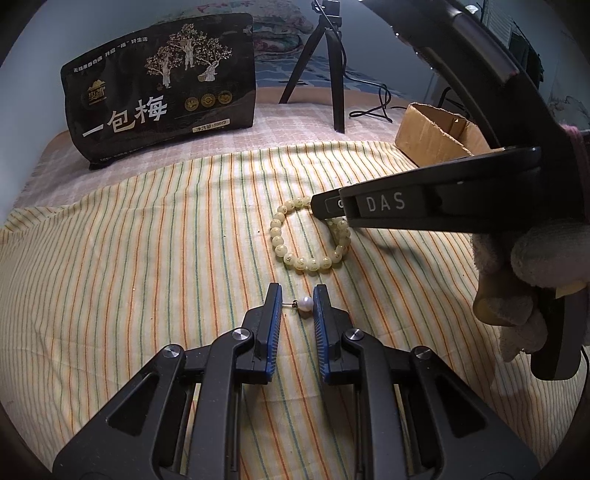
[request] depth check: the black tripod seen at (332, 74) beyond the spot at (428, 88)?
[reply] Nope
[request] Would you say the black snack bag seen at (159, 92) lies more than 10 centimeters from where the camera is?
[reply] Yep
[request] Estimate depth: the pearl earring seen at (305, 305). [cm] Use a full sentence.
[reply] Relative to the camera, the pearl earring seen at (305, 305) sits at a depth of 11.9 centimeters.
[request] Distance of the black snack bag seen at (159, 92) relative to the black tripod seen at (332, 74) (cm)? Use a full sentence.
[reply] The straight-line distance between the black tripod seen at (332, 74) and the black snack bag seen at (159, 92) is 22.2 centimeters.
